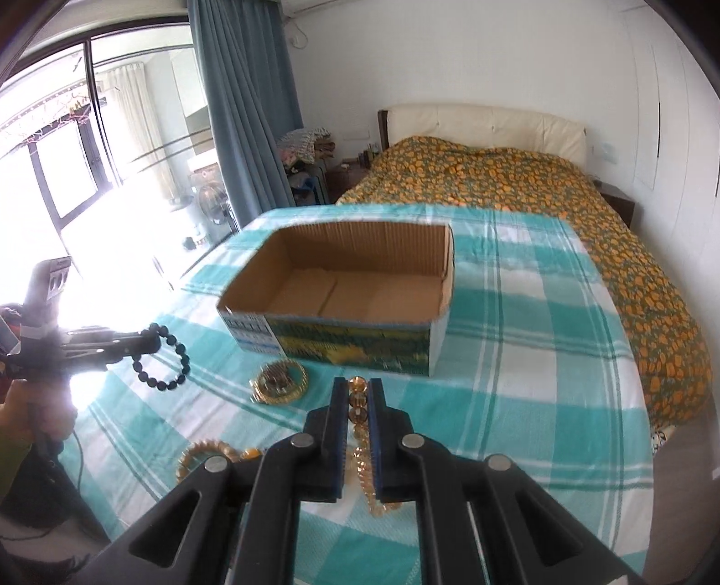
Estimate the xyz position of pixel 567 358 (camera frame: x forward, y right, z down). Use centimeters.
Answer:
(27.4, 26.1, 7.7)

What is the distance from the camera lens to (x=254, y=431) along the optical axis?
275mm

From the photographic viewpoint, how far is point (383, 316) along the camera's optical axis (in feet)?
1.257

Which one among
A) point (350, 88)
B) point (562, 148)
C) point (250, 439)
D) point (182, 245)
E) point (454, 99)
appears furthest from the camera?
point (182, 245)

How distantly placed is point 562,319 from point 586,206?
1.512m

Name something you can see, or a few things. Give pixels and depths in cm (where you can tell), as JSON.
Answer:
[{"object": "empty cardboard box", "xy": [434, 347], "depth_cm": 27.6}, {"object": "amber bead necklace", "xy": [359, 406]}]

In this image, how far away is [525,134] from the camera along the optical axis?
1.610 meters

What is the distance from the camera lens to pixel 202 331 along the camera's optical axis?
429mm

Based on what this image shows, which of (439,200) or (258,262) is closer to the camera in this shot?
(258,262)

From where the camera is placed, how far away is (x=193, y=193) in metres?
2.401

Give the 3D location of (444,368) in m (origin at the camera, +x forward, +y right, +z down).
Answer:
(0.306, 0.099, 0.087)

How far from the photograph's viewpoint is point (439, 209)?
653 mm

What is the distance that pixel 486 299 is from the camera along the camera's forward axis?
38.1cm

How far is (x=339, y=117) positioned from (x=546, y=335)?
8.445 feet

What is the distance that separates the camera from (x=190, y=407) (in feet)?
1.004

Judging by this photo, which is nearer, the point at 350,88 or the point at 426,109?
the point at 426,109

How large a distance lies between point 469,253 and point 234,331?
41.0 centimetres

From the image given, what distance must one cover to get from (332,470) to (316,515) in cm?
20.3
